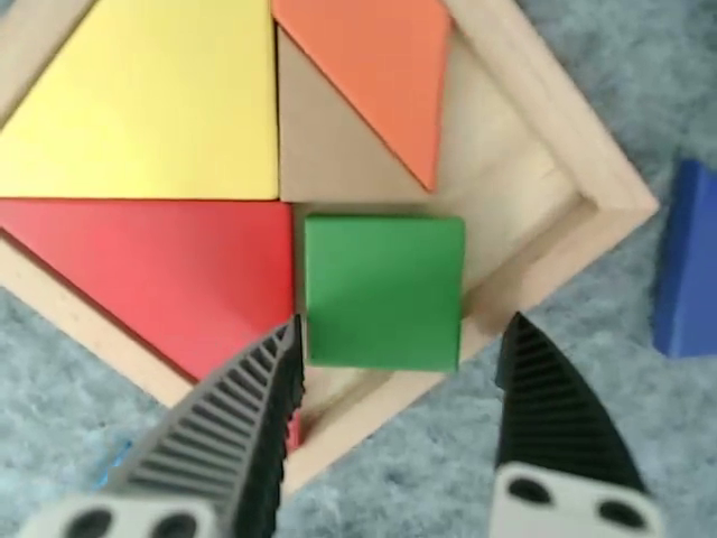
What depth does the camera see the surface at (474, 490) at?
A: 151 mm
B: 226 mm
C: 338 mm
=> A
Where along the depth axis is the surface at (394, 374), counting from the camera?
A: 61 mm
B: 570 mm
C: 270 mm
D: 128 mm
=> D
Find the distance between the surface at (443, 325) and the camera.
A: 69 mm
B: 113 mm
=> B
If you measured from the camera, how much farther would the surface at (147, 302) be than the surface at (620, 476)?
A: 33 mm
B: 47 mm
C: 96 mm
D: 67 mm
=> B
Along the viewing direction, how far away is the surface at (688, 71)?
A: 162 mm
B: 71 mm
C: 107 mm
=> C
How far does the camera sit from the surface at (40, 216)?
A: 187 mm
B: 70 mm
C: 115 mm
=> C
